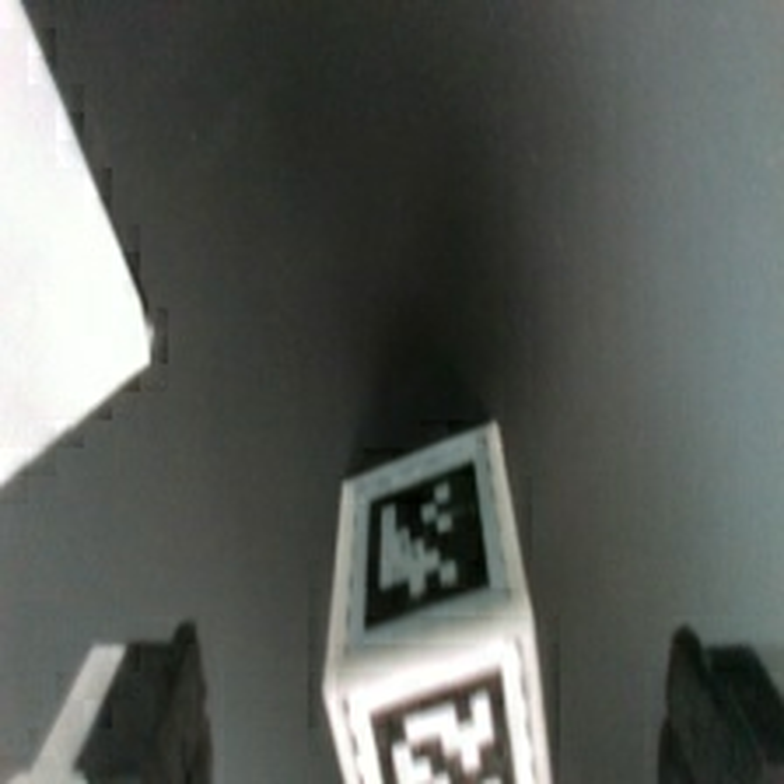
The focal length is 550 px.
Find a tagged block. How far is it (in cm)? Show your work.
Location: (432, 677)
Edge pixels: (329, 624), (530, 602)
Span in the image = sqrt((530 - 329)**2 + (624 - 602)**2) = 202 px
Real span ~ 3.1 cm
Depth = focal length * real span / span in the image = 550 * 3.1 / 202 = 8.4 cm
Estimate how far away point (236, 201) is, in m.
0.094
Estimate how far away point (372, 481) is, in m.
0.106
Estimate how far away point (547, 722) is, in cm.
12.3
